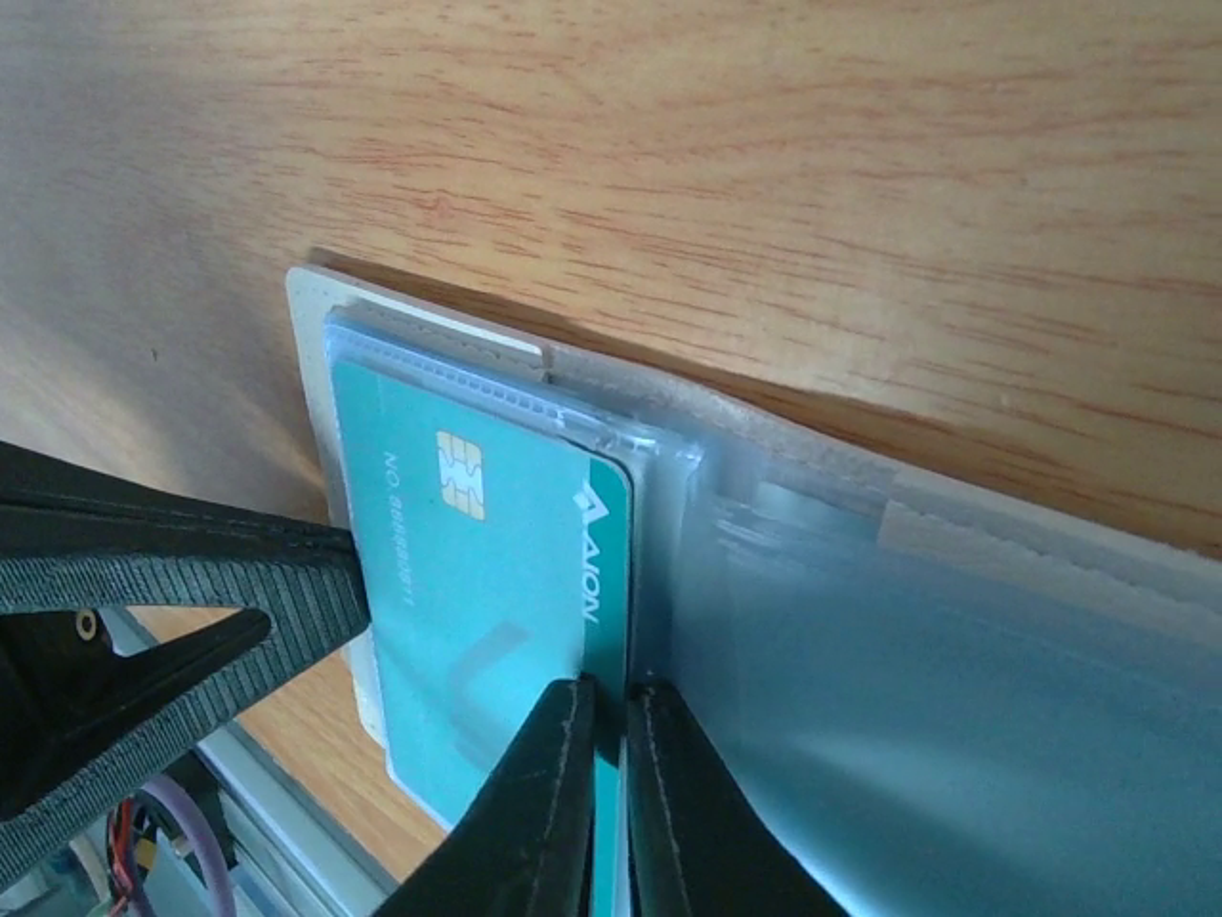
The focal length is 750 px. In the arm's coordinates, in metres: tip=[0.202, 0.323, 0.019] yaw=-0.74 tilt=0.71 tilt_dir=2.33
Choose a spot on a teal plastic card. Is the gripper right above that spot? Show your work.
Teal plastic card: at (489, 526)
Spot straight below the gripper: (610, 719)
Offset right in the picture ≈ -0.019 m
Offset up in the picture ≈ 0.022 m
Picture right, in the arm's axes = (cos(yaw), sin(yaw)) = (cos(-0.74), sin(-0.74)) = (0.738, -0.674)
Picture up, in the arm's axes = (-sin(yaw), cos(yaw)) = (0.674, 0.738)
Move = offset right · picture right + offset up · picture up = -0.019 · (0.738, -0.674) + 0.022 · (0.674, 0.738) = (0.001, 0.029) m
New position = tip + move = (0.202, 0.323) + (0.001, 0.029) = (0.203, 0.352) m
Distance to move = √(0.001² + 0.029²) = 0.029 m
Lined up (within 0.02 m)? 0.029 ≥ 0.02, so no
